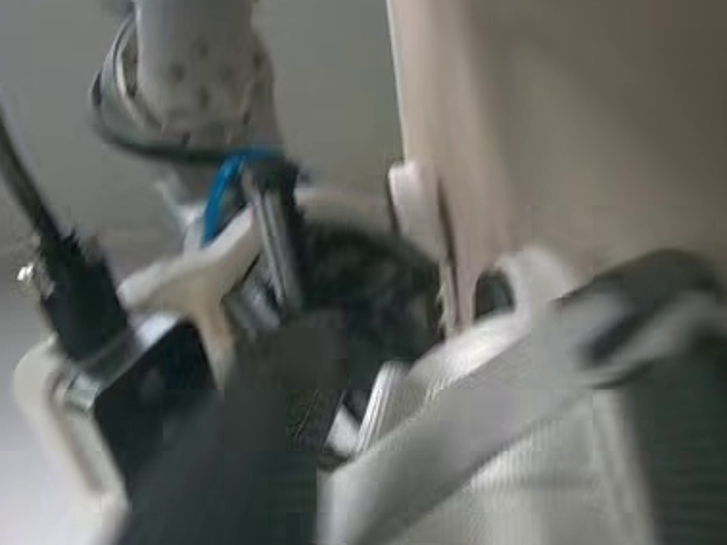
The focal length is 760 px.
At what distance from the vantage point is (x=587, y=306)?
0.10 metres

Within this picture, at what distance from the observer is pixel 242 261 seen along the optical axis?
0.20 m

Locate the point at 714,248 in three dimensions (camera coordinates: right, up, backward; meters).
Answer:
(0.051, 0.004, -0.106)

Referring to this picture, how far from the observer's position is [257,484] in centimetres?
7.4

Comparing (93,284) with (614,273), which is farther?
(93,284)

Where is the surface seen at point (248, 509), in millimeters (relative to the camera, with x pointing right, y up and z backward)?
(-11, -22, -71)

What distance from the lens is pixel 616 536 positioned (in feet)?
0.28

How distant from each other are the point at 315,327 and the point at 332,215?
11.0 cm

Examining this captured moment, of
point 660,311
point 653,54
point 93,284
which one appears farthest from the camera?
point 93,284

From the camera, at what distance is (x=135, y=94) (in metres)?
0.24

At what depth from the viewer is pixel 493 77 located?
0.27 m

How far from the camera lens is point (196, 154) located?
244 millimetres

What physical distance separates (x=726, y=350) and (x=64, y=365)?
149 millimetres

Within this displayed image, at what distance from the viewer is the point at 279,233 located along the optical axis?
18.2 cm

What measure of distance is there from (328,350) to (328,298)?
0.333 feet

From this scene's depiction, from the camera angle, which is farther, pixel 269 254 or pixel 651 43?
pixel 269 254

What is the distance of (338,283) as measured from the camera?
8.03 inches

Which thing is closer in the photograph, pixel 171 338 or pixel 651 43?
pixel 651 43

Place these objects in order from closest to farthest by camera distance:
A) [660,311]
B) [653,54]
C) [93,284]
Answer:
[660,311] → [653,54] → [93,284]

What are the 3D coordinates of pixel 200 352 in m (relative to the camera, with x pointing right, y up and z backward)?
(-0.041, -0.020, -0.195)

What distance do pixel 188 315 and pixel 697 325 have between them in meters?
0.14

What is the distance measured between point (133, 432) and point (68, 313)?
0.03m
